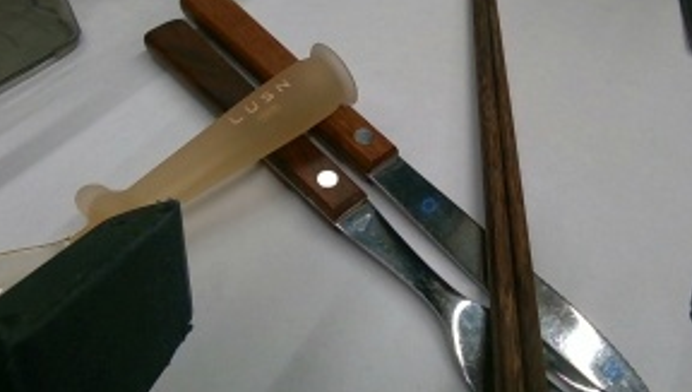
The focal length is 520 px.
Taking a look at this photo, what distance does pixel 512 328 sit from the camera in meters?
0.126

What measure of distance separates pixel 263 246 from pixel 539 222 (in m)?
0.083

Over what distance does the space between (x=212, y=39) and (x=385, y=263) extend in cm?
10.2

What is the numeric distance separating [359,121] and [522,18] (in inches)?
4.18

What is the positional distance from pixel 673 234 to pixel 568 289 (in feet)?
0.148

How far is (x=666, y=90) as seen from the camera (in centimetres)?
19.6

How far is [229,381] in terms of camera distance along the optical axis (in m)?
0.125

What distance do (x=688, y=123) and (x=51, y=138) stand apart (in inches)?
8.67

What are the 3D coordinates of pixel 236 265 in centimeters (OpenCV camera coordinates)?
(-2.9, 1.9, 14.3)

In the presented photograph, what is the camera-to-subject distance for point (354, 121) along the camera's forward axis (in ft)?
0.529

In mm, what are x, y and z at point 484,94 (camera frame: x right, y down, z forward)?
(50, -36, 182)

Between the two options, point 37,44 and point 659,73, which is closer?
point 37,44

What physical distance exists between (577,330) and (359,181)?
75 mm

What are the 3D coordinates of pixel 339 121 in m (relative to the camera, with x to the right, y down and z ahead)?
(-0.002, -0.023, 0.161)

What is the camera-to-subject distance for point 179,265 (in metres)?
0.082

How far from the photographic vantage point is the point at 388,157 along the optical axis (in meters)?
0.159

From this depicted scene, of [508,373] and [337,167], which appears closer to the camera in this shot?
[508,373]

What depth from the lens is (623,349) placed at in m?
0.133

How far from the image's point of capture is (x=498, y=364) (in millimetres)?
122

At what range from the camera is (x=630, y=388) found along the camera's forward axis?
12.7 centimetres

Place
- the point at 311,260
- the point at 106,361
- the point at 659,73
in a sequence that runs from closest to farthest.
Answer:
the point at 106,361
the point at 311,260
the point at 659,73

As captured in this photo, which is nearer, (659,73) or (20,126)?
(20,126)

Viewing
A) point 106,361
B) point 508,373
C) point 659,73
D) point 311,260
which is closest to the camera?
point 106,361
